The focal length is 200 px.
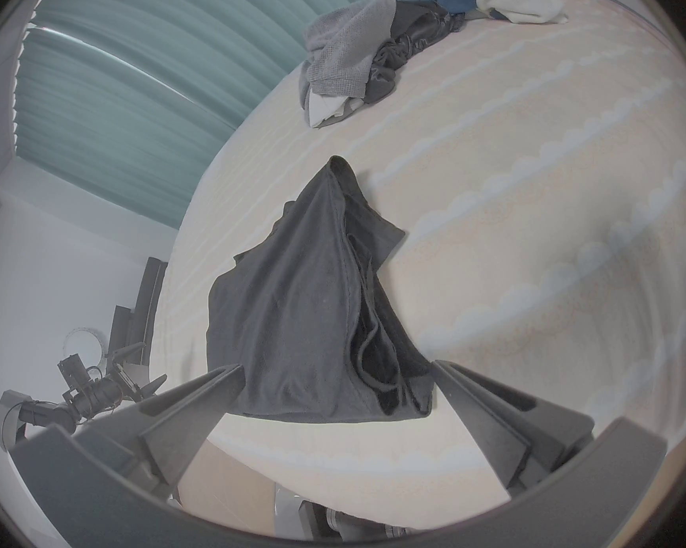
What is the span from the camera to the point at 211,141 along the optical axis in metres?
1.281

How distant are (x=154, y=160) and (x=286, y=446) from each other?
90.65 inches

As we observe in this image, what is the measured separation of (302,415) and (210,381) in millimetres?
118

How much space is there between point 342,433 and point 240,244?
12.78 inches

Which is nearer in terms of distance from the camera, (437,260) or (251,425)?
(437,260)

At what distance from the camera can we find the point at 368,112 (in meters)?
0.231

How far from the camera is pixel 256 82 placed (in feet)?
3.192

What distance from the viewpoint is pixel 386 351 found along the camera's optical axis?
0.123m

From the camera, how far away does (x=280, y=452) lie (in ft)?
0.529

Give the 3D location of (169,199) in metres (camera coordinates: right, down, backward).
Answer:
(-1.864, -0.796, -1.689)

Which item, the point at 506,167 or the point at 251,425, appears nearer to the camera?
the point at 506,167

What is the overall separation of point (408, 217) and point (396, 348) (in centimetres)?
9.9

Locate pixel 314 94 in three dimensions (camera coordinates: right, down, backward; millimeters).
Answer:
(-38, -260, -232)

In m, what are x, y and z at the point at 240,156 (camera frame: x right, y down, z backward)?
(-0.347, -0.400, -0.587)

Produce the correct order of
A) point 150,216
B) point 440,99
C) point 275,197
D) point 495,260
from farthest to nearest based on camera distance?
point 150,216 → point 275,197 → point 440,99 → point 495,260

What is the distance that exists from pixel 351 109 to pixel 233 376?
1.099 ft

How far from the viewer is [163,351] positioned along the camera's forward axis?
1.826 feet

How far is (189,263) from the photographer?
0.572m

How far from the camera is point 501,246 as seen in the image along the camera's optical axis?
0.363ft

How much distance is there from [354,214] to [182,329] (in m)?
0.558

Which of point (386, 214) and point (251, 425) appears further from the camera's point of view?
point (251, 425)

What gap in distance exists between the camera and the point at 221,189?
594 mm

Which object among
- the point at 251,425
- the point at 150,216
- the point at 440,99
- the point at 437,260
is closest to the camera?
the point at 437,260
